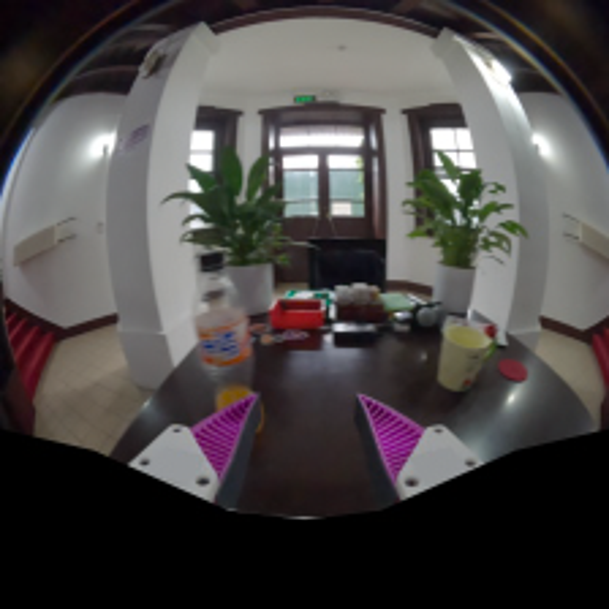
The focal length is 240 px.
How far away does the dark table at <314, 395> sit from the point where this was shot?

37.8 centimetres.

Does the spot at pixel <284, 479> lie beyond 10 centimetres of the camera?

Yes.

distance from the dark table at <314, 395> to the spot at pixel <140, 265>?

132.3 centimetres.

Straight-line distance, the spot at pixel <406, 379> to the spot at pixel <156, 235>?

142.0 centimetres.

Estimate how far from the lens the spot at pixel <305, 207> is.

382.1 centimetres.

